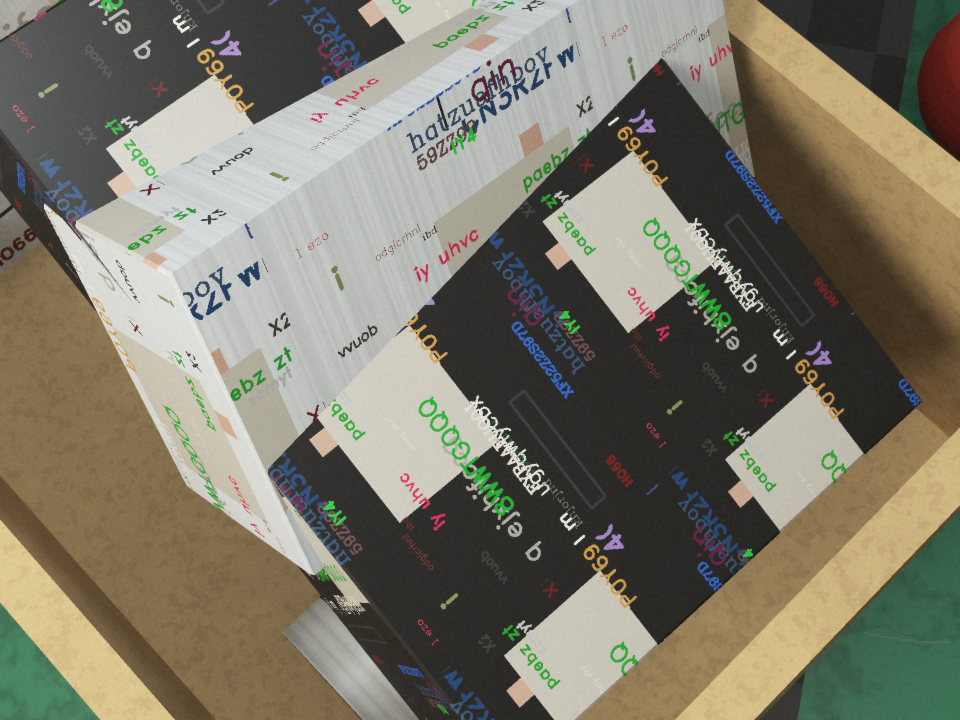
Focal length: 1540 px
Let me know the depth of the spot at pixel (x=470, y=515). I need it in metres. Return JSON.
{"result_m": 0.371}
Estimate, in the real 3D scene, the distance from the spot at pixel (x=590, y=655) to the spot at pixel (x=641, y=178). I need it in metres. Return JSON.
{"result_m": 0.121}
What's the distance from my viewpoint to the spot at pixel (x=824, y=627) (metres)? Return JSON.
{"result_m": 0.371}
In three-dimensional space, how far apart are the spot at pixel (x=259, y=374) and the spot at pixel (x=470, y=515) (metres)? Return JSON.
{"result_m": 0.063}
